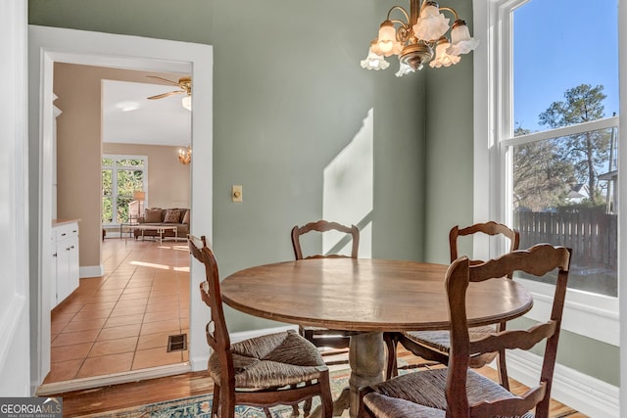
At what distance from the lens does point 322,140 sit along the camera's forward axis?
2867mm

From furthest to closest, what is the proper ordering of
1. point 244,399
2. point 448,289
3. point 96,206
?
point 96,206 → point 244,399 → point 448,289

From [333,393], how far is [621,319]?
4.94 ft

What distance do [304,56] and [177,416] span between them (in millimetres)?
2585

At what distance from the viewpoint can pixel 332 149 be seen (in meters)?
2.89

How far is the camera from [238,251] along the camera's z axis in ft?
8.56

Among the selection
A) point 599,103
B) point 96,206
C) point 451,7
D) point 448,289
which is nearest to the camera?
point 448,289

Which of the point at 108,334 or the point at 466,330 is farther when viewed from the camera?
the point at 108,334

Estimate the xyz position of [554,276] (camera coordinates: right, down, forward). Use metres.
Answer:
(1.50, 0.42, 2.18)

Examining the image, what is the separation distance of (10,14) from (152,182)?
10923mm

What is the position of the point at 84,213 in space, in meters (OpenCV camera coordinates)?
(-3.22, 0.07, 4.95)

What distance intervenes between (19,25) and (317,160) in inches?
77.9

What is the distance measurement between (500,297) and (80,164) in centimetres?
542

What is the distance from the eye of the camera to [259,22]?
265cm

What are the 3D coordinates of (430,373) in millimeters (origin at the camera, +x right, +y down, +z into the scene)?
(439, 617, 1319)

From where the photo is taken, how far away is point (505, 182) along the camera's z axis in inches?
97.8

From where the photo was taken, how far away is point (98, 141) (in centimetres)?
497

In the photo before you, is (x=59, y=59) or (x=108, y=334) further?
(x=108, y=334)

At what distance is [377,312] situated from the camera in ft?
3.49

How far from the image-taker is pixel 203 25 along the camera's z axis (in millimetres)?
2488

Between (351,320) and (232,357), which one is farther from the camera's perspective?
(232,357)

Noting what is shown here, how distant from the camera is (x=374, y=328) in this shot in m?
0.98

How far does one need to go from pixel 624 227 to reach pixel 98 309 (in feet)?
13.6
